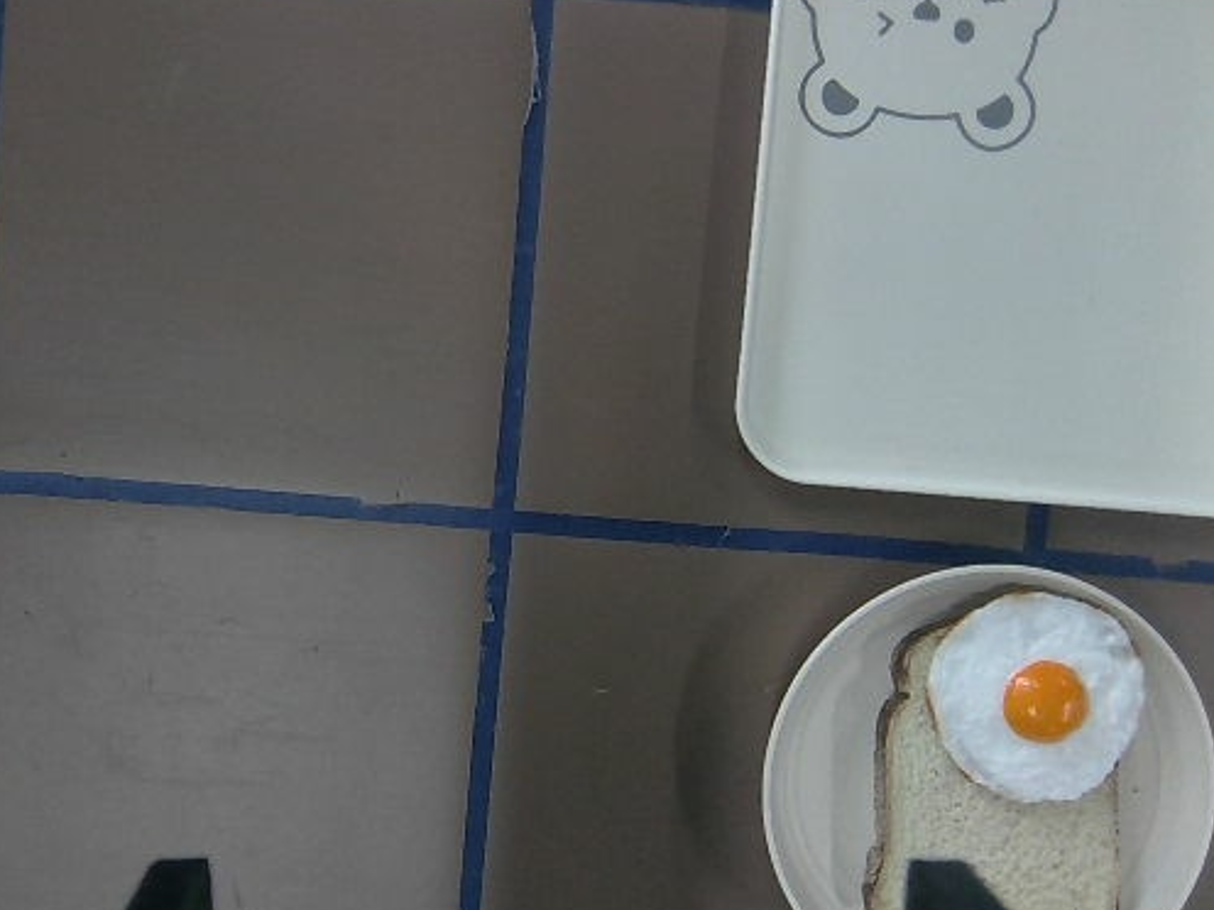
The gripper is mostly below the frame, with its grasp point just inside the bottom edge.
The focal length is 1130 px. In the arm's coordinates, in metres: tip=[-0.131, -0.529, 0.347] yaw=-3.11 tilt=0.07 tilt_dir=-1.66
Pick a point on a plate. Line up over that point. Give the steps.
Plate: at (816, 793)
Going straight down, the gripper lands at: (483, 581)
Offset right in the picture ≈ 0.147 m
Offset up in the picture ≈ -0.096 m
Picture right, in the arm's axes = (cos(yaw), sin(yaw)) = (cos(-3.11), sin(-3.11)) = (-1.000, -0.032)
Picture up, in the arm's axes = (-sin(yaw), cos(yaw)) = (0.032, -1.000)
Move = offset right × picture right + offset up × picture up = 0.147 × (-1.000, -0.032) + (-0.096) × (0.032, -1.000) = (-0.150, 0.091) m
Target = tip + move = (-0.131, -0.529) + (-0.150, 0.091) = (-0.281, -0.438) m
Distance to move = √((-0.150)² + 0.091²) = 0.175 m
Lined up already (within 0.02 m)? 0.175 ≥ 0.02, so no
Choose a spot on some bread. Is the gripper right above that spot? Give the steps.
Bread: at (1046, 857)
Going straight down, the gripper lands at: (483, 581)
Offset right in the picture ≈ 0.243 m
Offset up in the picture ≈ -0.121 m
Picture right, in the arm's axes = (cos(yaw), sin(yaw)) = (cos(-3.11), sin(-3.11)) = (-1.000, -0.032)
Picture up, in the arm's axes = (-sin(yaw), cos(yaw)) = (0.032, -1.000)
Move = offset right × picture right + offset up × picture up = 0.243 × (-1.000, -0.032) + (-0.121) × (0.032, -1.000) = (-0.247, 0.113) m
Target = tip + move = (-0.131, -0.529) + (-0.247, 0.113) = (-0.378, -0.416) m
Distance to move = √((-0.247)² + 0.113²) = 0.272 m
Lined up (within 0.02 m)? 0.272 ≥ 0.02, so no
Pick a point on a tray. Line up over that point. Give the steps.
Tray: at (990, 307)
Going straight down, the gripper lands at: (483, 581)
Offset right in the picture ≈ 0.226 m
Offset up in the picture ≈ 0.121 m
Picture right, in the arm's axes = (cos(yaw), sin(yaw)) = (cos(-3.11), sin(-3.11)) = (-1.000, -0.032)
Picture up, in the arm's axes = (-sin(yaw), cos(yaw)) = (0.032, -1.000)
Move = offset right × picture right + offset up × picture up = 0.226 × (-1.000, -0.032) + 0.121 × (0.032, -1.000) = (-0.222, -0.128) m
Target = tip + move = (-0.131, -0.529) + (-0.222, -0.128) = (-0.353, -0.657) m
Distance to move = √((-0.222)² + (-0.128)²) = 0.256 m
Lined up already (within 0.02 m)? 0.256 ≥ 0.02, so no
